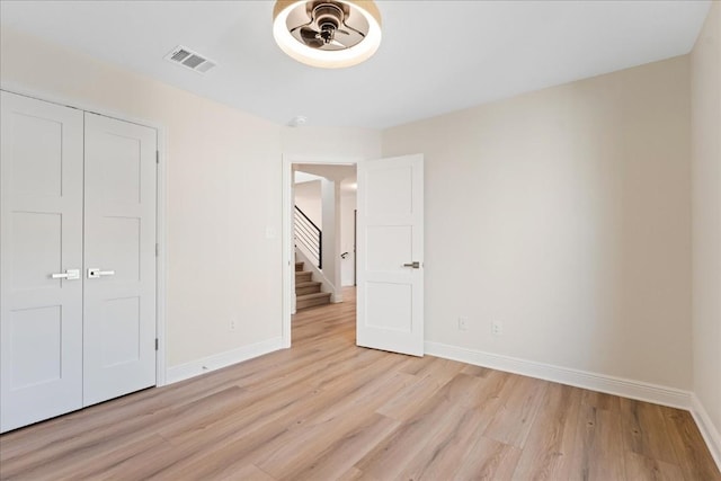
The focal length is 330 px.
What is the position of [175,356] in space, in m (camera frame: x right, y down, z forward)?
(-1.63, 1.02, 2.92)

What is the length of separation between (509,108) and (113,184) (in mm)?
3475

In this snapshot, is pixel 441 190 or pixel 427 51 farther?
pixel 441 190

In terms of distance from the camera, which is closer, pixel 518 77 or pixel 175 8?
pixel 175 8

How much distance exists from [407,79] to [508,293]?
7.00ft

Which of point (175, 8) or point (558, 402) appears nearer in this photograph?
point (175, 8)

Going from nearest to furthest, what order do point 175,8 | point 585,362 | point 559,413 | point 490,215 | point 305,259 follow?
1. point 175,8
2. point 559,413
3. point 585,362
4. point 490,215
5. point 305,259

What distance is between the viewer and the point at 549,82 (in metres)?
2.85

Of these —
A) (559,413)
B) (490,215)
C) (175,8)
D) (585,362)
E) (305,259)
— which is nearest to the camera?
(175,8)

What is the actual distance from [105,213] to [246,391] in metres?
1.77

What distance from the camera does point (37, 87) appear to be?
2225mm

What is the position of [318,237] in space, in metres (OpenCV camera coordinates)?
(-1.11, -0.09, 8.77)

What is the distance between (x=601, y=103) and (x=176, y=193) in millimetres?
3664

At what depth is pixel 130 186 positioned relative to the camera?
105 inches

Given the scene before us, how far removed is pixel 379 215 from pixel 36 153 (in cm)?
286

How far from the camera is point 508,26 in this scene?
6.84 ft

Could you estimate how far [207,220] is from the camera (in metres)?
3.17

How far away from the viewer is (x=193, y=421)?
88.9 inches

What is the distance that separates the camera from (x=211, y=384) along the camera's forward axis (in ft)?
9.36

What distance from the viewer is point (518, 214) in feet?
10.2

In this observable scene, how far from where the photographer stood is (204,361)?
3.12 metres

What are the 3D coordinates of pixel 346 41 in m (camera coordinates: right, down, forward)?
(-0.07, -1.05, 1.75)

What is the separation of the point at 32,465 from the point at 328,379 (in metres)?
1.89
